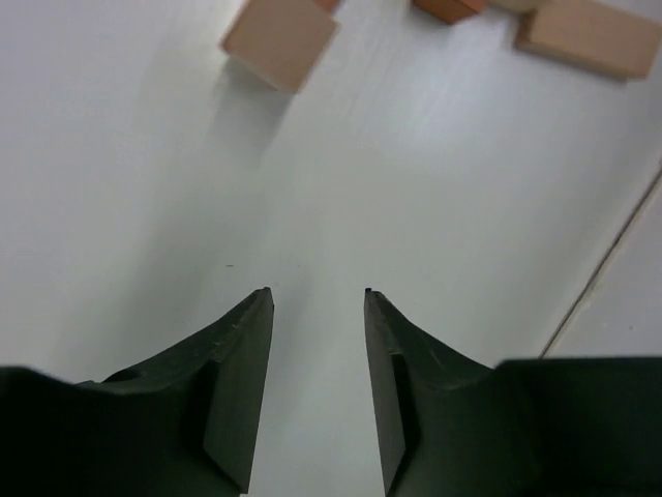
Can you tell me the distance from the gripper's fingers to the mostly hidden tan block near (596, 36)? I need it in cm. Return JSON. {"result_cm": 22.8}
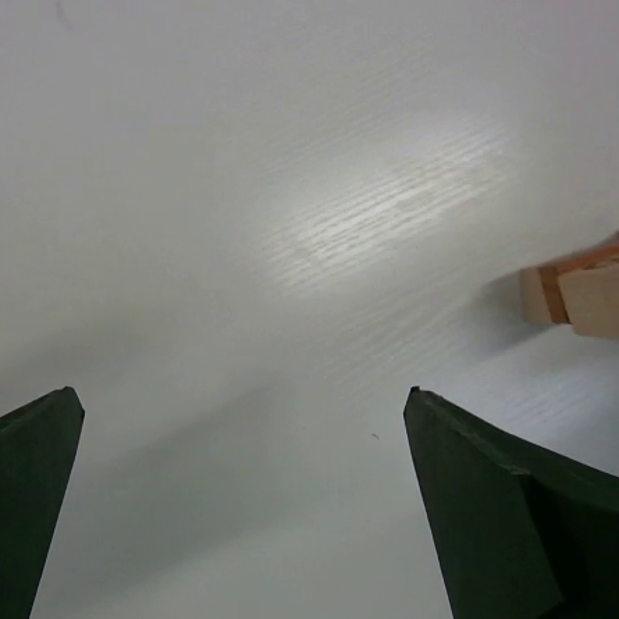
Can you tell me the distance from the gripper's fingers to the tan block near (616, 298)? I need it in cm. Return JSON. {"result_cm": 17.3}
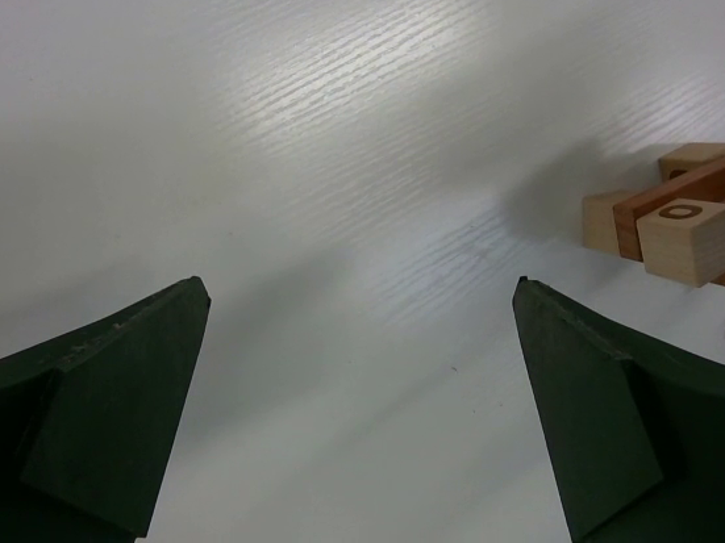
Can you tell me the distance from the gripper's fingers to the pale tan cube near (696, 154)? I need it in cm. Return JSON. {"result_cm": 24.9}
